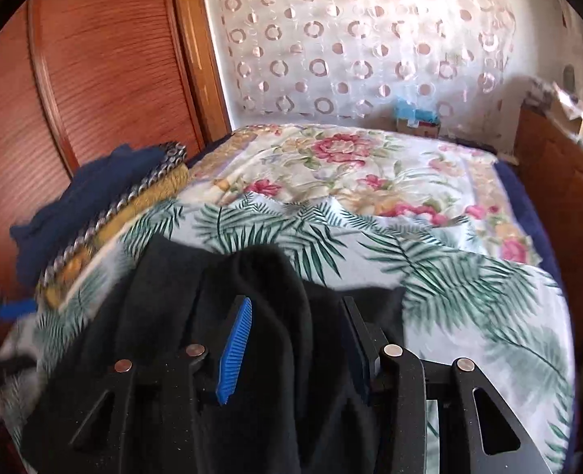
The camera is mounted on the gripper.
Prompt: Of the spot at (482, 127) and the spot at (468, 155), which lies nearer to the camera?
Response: The spot at (468, 155).

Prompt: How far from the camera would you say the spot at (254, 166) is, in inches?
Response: 36.1 inches.

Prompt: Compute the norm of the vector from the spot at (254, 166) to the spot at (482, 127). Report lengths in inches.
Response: 61.9 inches.

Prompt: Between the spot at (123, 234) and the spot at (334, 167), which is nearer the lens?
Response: The spot at (123, 234).

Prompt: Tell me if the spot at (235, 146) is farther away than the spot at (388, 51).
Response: No.

